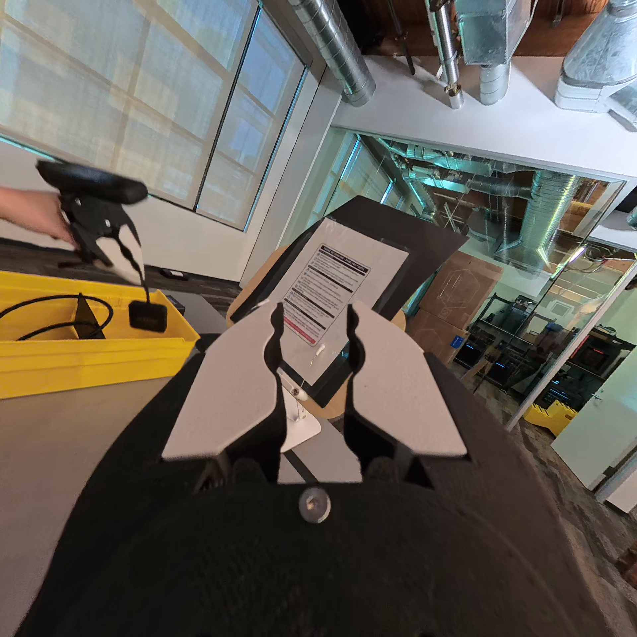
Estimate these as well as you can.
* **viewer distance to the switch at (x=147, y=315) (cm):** 49
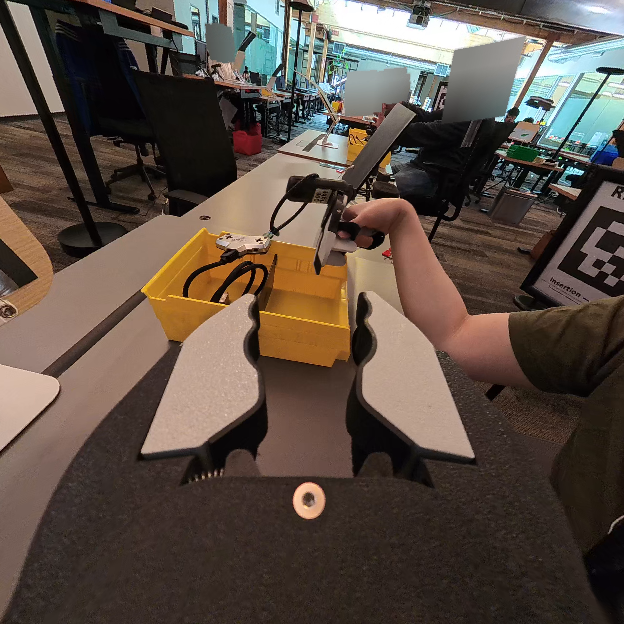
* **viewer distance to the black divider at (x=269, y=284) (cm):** 50
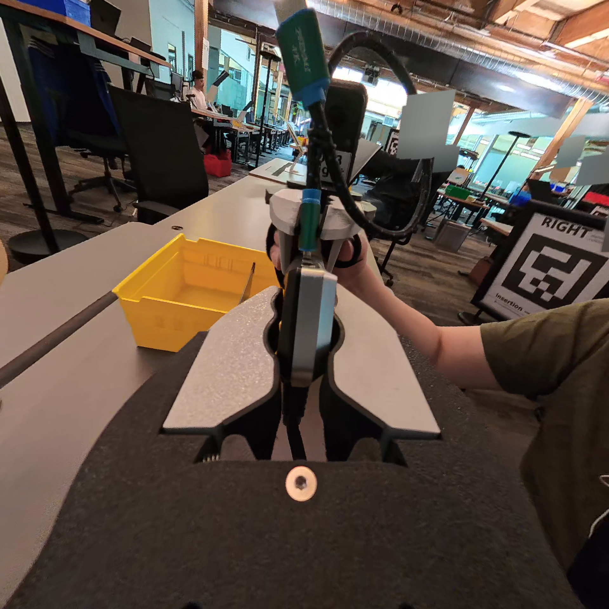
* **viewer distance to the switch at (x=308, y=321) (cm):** 9
